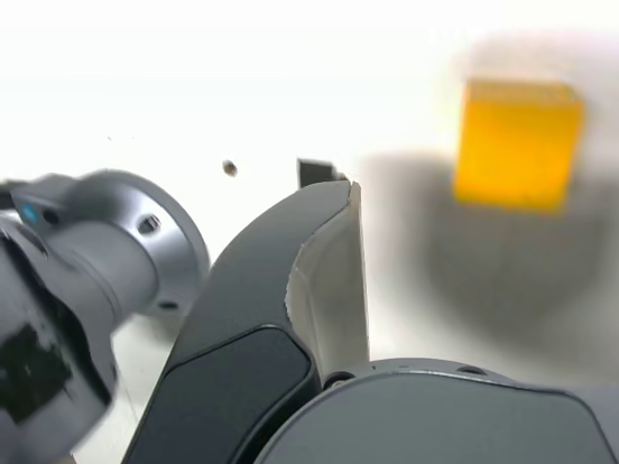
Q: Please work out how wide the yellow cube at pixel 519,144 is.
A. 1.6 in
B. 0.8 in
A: A
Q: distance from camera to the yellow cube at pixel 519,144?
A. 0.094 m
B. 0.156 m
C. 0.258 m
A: B
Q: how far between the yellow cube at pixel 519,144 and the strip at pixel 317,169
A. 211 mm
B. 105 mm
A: B
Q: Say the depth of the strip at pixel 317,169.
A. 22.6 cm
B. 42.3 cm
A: A
